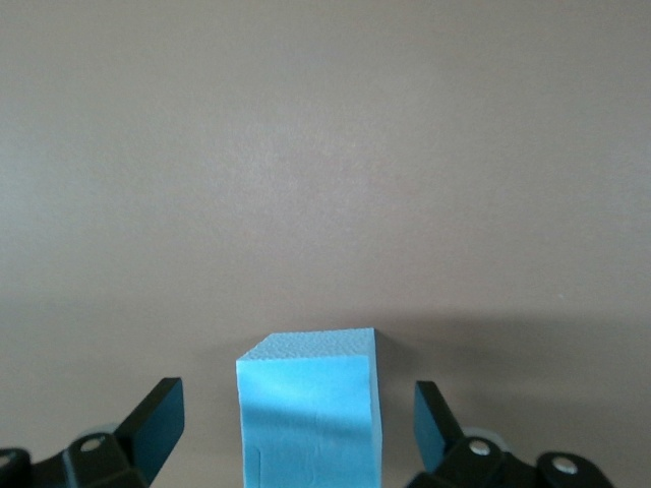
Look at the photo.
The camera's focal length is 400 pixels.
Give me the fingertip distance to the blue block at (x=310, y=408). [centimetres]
Approx. 1.3 centimetres
